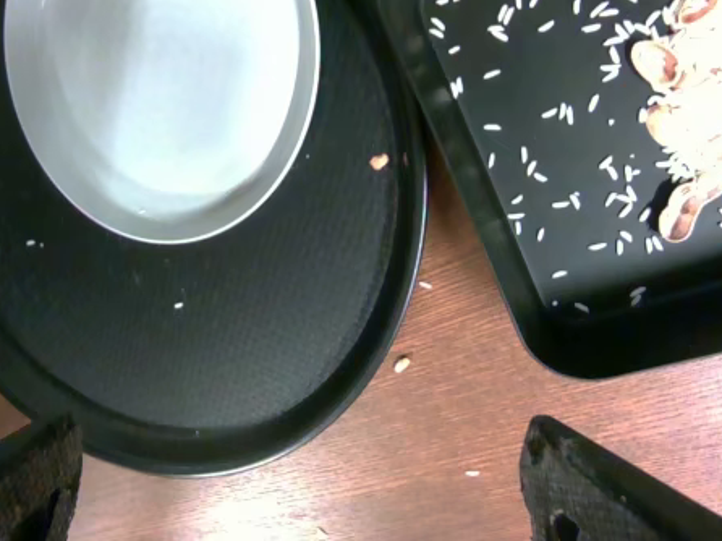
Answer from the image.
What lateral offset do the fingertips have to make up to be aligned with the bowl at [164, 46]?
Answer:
0.073 m to the left
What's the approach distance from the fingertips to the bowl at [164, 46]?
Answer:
approx. 0.228 m
